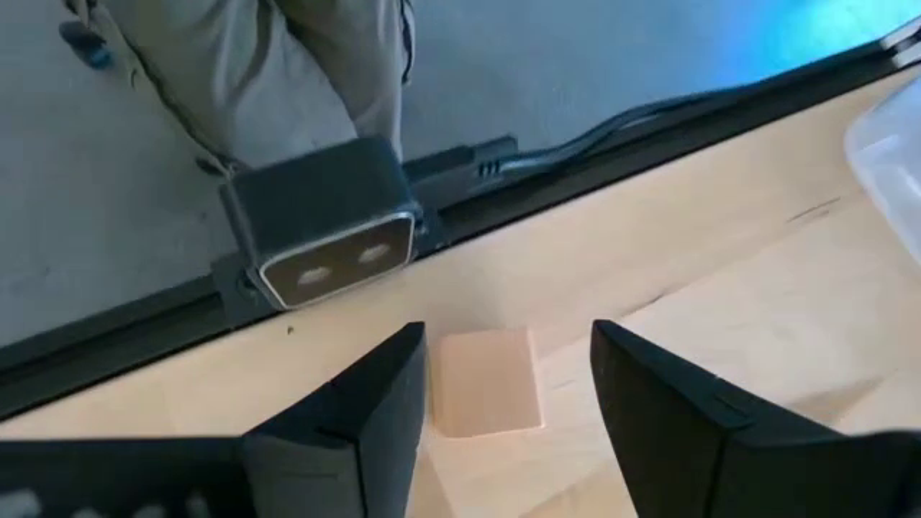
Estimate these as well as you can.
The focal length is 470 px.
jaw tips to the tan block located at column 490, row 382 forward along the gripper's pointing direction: 2cm
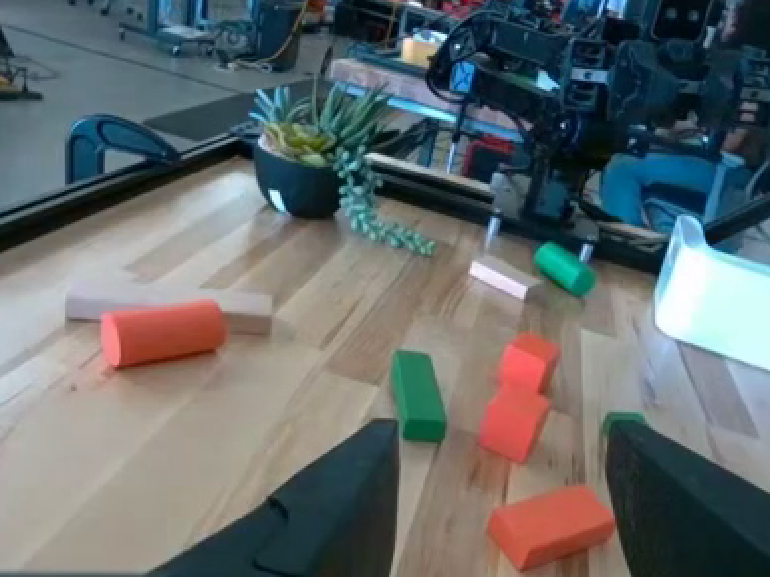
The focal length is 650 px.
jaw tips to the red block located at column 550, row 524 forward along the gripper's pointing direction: 17cm
